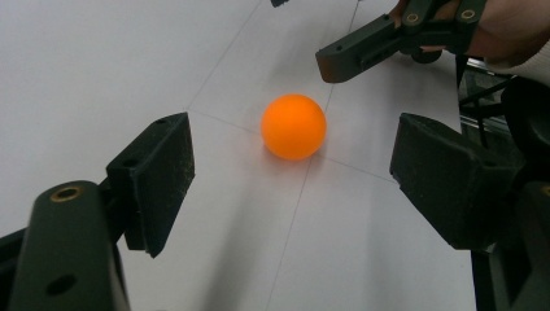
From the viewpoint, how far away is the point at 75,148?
6.58 inches

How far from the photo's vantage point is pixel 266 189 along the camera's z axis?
17.2cm

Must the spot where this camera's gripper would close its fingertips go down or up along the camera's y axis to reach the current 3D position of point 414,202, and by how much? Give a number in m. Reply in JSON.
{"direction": "down", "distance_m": 0.021}

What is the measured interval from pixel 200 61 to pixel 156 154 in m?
0.164

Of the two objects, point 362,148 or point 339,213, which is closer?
point 339,213

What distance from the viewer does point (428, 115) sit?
229mm

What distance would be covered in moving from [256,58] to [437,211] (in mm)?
190

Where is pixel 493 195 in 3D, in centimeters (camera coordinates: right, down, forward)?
(5.7, 1.0, 7.3)

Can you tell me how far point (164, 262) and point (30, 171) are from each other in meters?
0.093

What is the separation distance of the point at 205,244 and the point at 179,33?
7.12 inches

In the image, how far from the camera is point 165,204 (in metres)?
0.085

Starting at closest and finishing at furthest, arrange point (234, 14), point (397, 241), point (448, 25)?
point (448, 25) → point (397, 241) → point (234, 14)

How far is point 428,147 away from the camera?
0.294 ft

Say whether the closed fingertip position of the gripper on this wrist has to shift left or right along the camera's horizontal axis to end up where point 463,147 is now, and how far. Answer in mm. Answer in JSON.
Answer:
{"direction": "right", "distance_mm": 48}

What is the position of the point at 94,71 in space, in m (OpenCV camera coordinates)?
(-0.130, -0.060, 0.200)

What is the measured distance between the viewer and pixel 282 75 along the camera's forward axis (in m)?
0.228

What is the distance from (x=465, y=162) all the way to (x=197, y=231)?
127 millimetres

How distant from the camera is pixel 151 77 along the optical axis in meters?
0.206

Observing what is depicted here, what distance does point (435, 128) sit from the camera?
9.1 cm

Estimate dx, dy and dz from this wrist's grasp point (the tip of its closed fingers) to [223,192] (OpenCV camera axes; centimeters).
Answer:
(-3.5, 2.6, 5.9)

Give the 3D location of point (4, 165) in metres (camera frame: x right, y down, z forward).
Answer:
(-0.150, 0.005, 0.155)

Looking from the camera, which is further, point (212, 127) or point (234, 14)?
point (234, 14)

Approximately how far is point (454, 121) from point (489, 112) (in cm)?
114.5

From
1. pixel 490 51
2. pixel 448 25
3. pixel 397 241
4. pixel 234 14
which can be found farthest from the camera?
pixel 234 14

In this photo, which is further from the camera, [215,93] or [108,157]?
[215,93]

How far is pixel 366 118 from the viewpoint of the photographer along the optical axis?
21.6cm

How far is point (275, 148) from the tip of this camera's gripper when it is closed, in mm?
60
